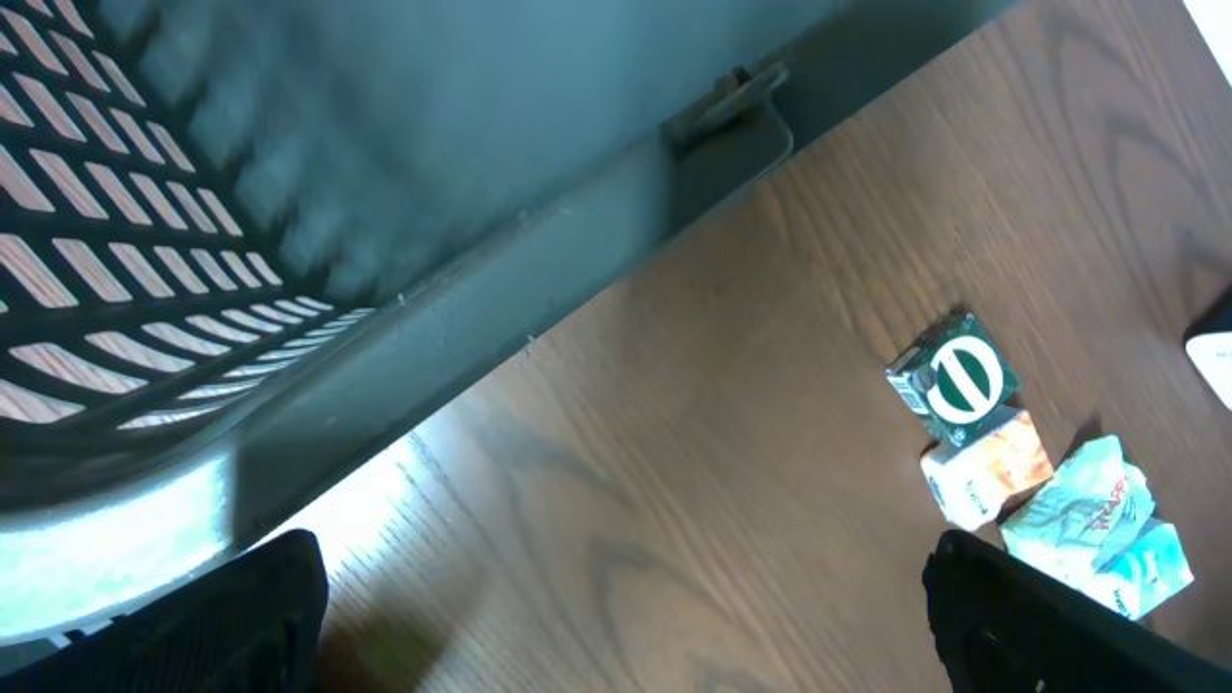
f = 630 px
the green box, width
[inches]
2.6 inches
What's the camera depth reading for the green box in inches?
15.7 inches
